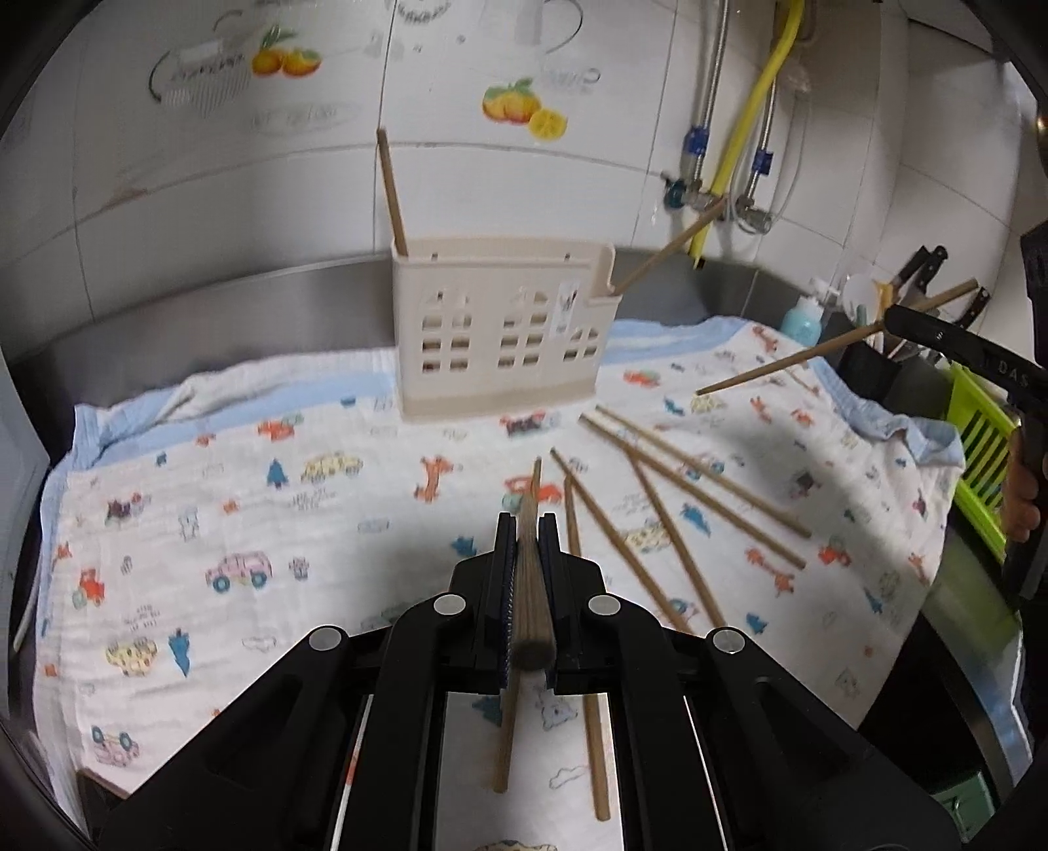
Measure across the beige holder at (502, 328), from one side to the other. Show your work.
Real span ≈ 15.3 cm
Opposite edges: (504, 238), (512, 409)
Apparent span = √((512 - 504)² + (409 - 238)²) = 171 px
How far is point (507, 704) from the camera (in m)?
0.176
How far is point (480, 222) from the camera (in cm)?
39.0
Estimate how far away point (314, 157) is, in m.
0.266
